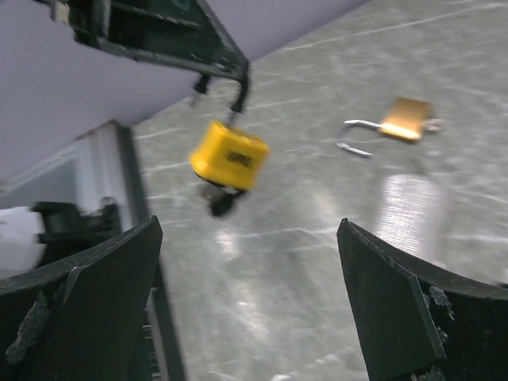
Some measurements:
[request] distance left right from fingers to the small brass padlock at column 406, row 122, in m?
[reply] 0.216 metres right
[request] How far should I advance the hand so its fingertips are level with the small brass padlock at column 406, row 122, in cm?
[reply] 28.3 centimetres
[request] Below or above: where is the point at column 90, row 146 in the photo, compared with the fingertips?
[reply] above
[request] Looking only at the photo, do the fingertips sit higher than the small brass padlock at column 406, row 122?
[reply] no
